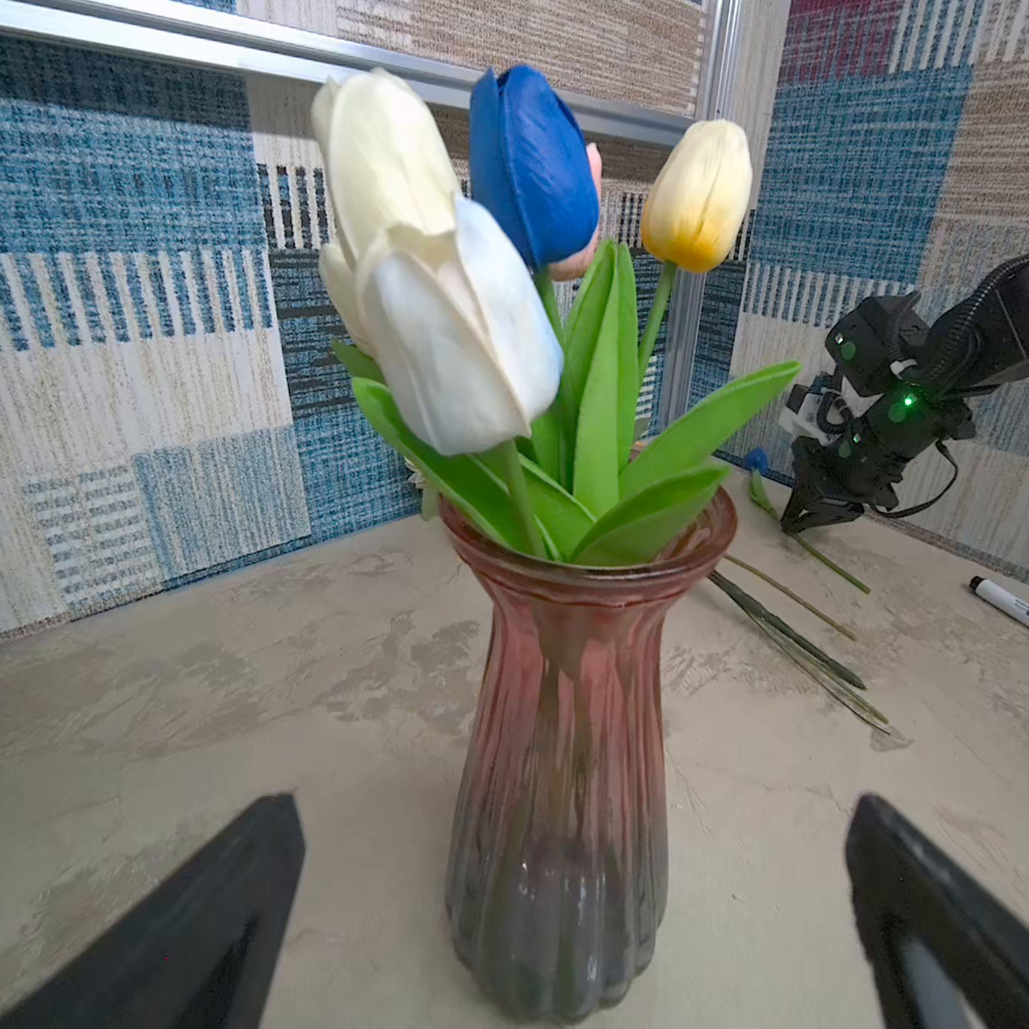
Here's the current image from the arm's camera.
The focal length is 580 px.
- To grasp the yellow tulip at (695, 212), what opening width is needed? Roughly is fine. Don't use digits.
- Three centimetres.
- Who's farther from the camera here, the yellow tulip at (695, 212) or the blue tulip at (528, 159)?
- The yellow tulip.
